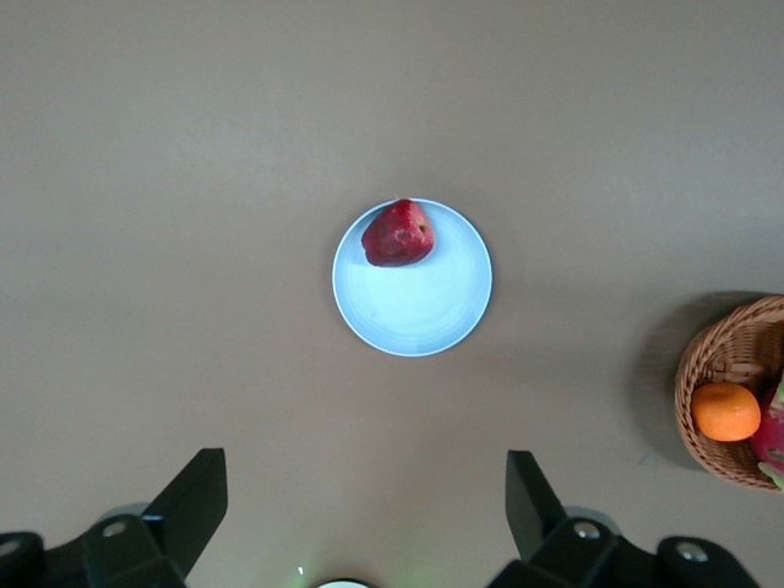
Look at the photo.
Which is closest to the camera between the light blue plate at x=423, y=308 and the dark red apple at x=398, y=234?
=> The dark red apple.
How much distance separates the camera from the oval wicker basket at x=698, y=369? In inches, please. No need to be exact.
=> 22in.
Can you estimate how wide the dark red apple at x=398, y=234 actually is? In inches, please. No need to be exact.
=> 3in.
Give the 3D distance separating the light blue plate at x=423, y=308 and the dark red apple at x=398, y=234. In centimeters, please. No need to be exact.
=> 13cm.
